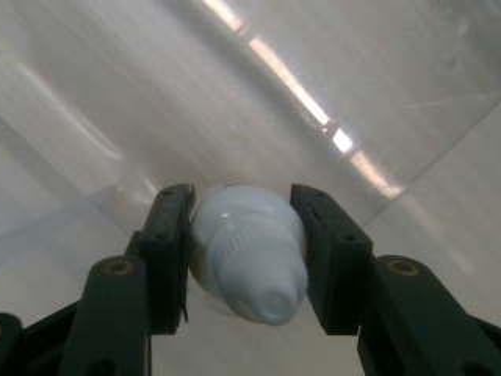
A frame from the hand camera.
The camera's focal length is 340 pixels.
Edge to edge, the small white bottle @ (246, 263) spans 0.026m.
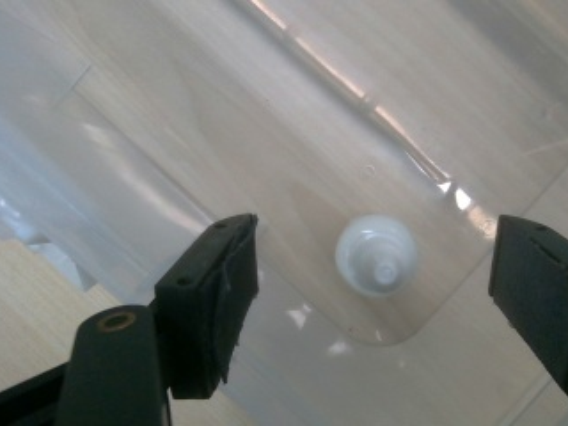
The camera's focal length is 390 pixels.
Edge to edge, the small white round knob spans 0.040m.
